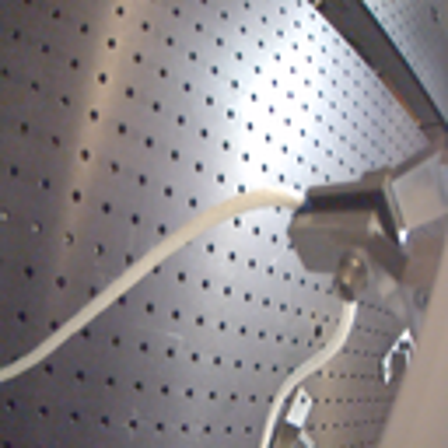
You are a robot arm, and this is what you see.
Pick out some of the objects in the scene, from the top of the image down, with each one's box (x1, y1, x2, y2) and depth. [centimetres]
1. metal pegboard: [0, 0, 427, 448]; 28.2 cm
2. metal pegboard: [364, 0, 448, 122]; 56.3 cm
3. silver metal bracket: [382, 329, 416, 385]; 51.4 cm

